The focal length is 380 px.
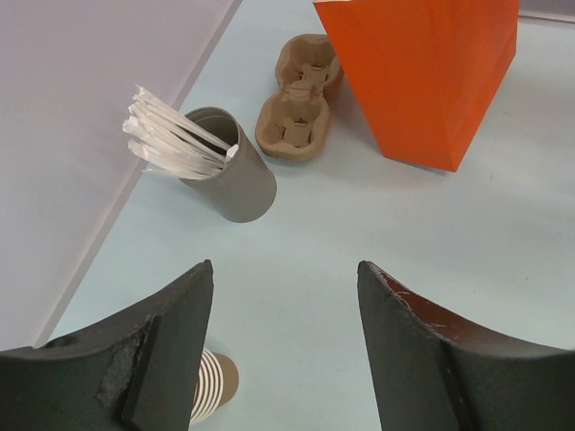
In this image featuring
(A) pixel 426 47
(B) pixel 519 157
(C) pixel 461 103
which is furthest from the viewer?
(B) pixel 519 157

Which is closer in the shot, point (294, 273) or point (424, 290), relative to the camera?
point (424, 290)

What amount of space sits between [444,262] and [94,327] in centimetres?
48.7

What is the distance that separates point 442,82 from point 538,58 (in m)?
0.320

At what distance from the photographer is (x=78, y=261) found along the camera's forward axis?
65.0 centimetres

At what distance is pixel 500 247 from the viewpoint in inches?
19.15

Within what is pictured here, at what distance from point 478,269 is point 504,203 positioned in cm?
9.8

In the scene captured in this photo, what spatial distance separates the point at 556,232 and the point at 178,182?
1.848ft

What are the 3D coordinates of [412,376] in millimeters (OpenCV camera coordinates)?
(28, 36, 83)

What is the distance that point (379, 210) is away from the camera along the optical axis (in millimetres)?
543

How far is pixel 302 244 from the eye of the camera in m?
0.555

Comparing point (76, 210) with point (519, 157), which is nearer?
point (519, 157)

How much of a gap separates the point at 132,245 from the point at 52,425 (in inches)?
24.43

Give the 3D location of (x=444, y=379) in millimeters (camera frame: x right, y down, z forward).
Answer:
(28, 29, 67)

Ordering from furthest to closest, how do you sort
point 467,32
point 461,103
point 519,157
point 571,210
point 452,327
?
1. point 519,157
2. point 571,210
3. point 461,103
4. point 467,32
5. point 452,327

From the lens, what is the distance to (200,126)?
515 mm

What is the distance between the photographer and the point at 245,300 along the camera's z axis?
1.797 feet

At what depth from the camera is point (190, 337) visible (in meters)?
0.114

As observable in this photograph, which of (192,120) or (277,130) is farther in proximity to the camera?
(277,130)

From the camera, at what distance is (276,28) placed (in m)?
0.712

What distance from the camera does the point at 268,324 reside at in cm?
52.8

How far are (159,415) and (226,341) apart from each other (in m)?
0.471

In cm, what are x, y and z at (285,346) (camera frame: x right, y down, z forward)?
(-0.3, 18.0, 51.2)
